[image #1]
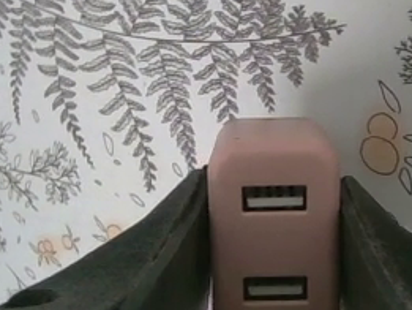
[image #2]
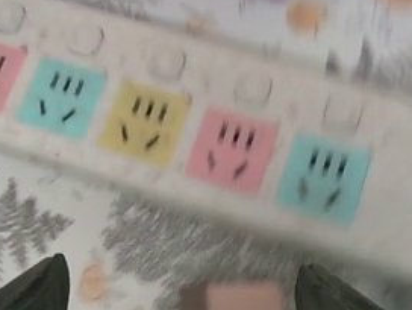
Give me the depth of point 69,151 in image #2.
27.1 centimeters

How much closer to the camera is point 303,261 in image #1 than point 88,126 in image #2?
14.9 centimeters

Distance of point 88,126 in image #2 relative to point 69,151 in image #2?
1.4 centimeters

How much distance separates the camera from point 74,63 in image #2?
28.5 centimeters

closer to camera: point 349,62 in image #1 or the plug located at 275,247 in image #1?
the plug located at 275,247 in image #1

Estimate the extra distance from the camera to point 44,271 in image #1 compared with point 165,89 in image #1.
6.0 centimeters

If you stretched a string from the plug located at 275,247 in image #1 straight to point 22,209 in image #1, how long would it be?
16.4 centimeters

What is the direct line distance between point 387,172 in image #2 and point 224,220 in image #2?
7.3 centimeters

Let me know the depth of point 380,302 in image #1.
8.3 centimeters

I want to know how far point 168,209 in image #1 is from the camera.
11.9 centimeters

